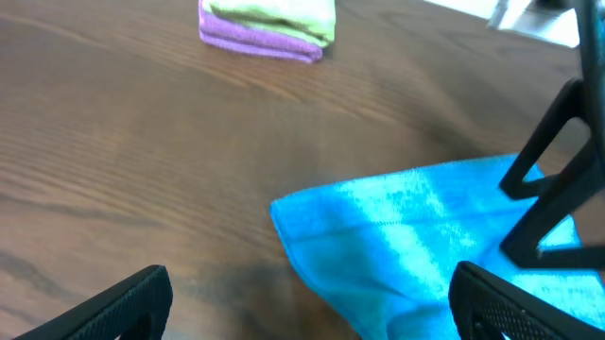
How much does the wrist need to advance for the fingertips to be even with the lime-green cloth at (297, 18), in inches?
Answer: 12.5 inches
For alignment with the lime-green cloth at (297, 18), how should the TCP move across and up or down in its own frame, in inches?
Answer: 0.3 inches to the left and 2.9 inches up
